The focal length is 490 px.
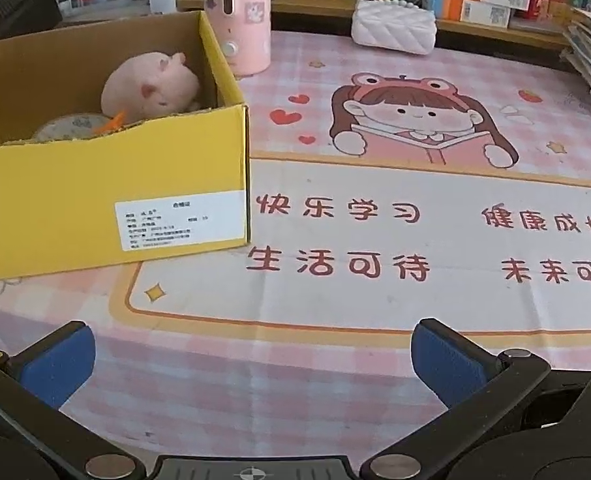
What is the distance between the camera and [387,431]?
32.9cm

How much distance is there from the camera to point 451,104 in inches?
22.03

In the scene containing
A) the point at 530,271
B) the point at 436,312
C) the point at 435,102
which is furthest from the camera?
the point at 435,102

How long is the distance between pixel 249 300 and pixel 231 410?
0.082 metres

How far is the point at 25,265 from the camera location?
1.032 ft

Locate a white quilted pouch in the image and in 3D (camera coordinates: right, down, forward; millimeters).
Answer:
(394, 25), at (146, -303, 637)

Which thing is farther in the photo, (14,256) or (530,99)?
(530,99)

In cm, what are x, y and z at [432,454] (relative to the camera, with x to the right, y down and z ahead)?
(2.1, 3.2, 6.6)

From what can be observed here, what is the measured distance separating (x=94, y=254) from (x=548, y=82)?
675mm

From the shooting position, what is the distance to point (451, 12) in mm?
700

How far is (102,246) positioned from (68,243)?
2.5cm

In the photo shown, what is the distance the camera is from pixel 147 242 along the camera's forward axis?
33.1 cm

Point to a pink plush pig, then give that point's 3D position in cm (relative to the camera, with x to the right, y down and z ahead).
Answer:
(149,83), at (-11.7, -12.6, 36.7)

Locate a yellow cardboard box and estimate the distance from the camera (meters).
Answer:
(71, 201), 0.288 meters

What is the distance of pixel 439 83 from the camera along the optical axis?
603mm

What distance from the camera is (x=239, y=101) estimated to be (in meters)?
0.288

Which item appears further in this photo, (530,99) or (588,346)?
(530,99)

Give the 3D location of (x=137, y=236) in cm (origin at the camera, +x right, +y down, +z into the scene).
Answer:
(-10.9, -0.2, 32.5)

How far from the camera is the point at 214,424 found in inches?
13.74

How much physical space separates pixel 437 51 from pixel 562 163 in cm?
30.7

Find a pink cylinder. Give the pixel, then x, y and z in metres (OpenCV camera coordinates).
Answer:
[239, 8], at (-0.063, -0.269, 0.521)
